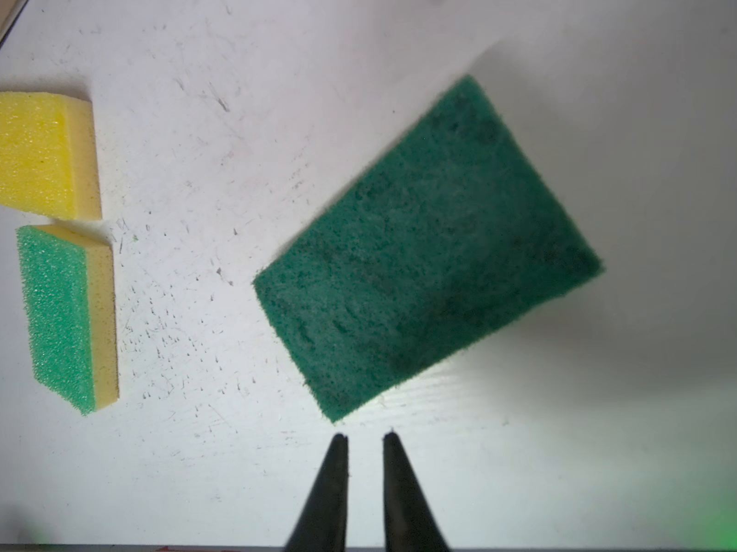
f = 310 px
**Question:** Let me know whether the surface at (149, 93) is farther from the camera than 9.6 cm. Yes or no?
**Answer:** Yes.

